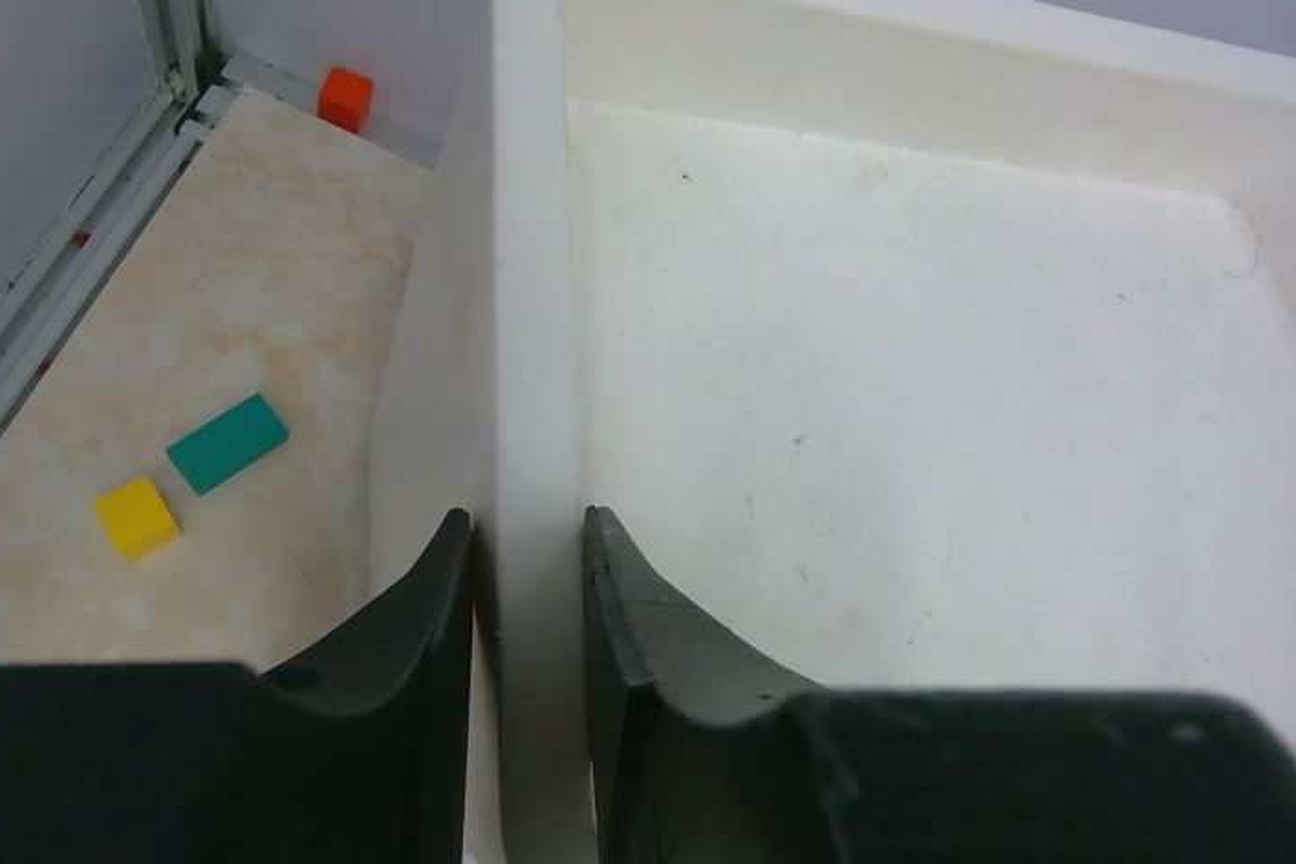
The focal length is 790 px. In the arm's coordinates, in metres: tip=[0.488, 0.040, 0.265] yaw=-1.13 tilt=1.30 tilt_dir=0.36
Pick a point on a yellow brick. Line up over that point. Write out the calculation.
Yellow brick: at (130, 507)
Going straight down, the gripper lands at: (534, 527)
Error right in the image ≈ -0.116 m
Error up in the image ≈ 0.061 m
Image right, in the arm's axes = (cos(yaw), sin(yaw)) = (cos(-1.13), sin(-1.13)) = (0.427, -0.904)
Image up, in the arm's axes = (-sin(yaw), cos(yaw)) = (0.904, 0.427)
Move = error right × image right + error up × image up = -0.116 × (0.427, -0.904) + 0.061 × (0.904, 0.427) = (0.006, 0.131) m
Target = tip + move = (0.488, 0.040) + (0.006, 0.131) = (0.494, 0.171) m
Distance to move = √(0.006² + 0.131²) = 0.131 m
Already lined up (within 0.02 m)? 0.131 ≥ 0.02, so no
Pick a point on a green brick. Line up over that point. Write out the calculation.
Green brick: at (244, 434)
Going straight down, the gripper lands at: (534, 527)
Error right in the image ≈ -0.076 m
Error up in the image ≈ 0.104 m
Image right, in the arm's axes = (cos(yaw), sin(yaw)) = (cos(-1.13), sin(-1.13)) = (0.427, -0.904)
Image up, in the arm's axes = (-sin(yaw), cos(yaw)) = (0.904, 0.427)
Move = error right × image right + error up × image up = -0.076 × (0.427, -0.904) + 0.104 × (0.904, 0.427) = (0.062, 0.113) m
Target = tip + move = (0.488, 0.040) + (0.062, 0.113) = (0.550, 0.153) m
Distance to move = √(0.062² + 0.113²) = 0.129 m
Already lined up (within 0.02 m)? 0.129 ≥ 0.02, so no
